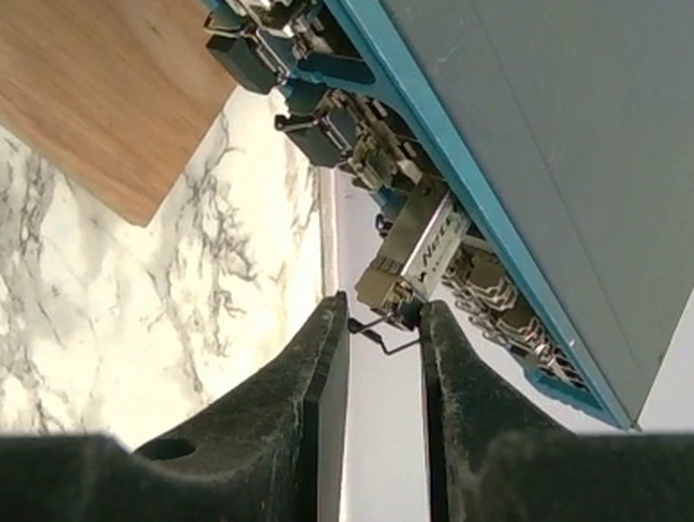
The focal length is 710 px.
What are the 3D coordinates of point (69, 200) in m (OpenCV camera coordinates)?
(-0.150, -0.034, 0.396)

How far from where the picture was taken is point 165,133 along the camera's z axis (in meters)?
0.418

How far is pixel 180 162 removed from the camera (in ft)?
1.411

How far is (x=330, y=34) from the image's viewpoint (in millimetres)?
114

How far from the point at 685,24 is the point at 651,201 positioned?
0.183 feet

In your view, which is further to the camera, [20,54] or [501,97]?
[20,54]

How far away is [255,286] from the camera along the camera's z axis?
519mm

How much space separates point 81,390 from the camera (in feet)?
1.395

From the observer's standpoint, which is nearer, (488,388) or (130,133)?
(488,388)

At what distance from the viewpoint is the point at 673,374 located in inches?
17.87

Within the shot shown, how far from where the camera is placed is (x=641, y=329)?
0.253 meters

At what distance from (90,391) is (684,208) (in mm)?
341

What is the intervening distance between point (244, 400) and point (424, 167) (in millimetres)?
70

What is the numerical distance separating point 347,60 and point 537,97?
4.4 centimetres

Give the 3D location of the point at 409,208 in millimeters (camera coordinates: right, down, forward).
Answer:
(13, -11, 146)

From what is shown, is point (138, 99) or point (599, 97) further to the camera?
point (138, 99)

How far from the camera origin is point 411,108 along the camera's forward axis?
0.369 ft

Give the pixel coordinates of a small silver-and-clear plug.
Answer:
[418,252]
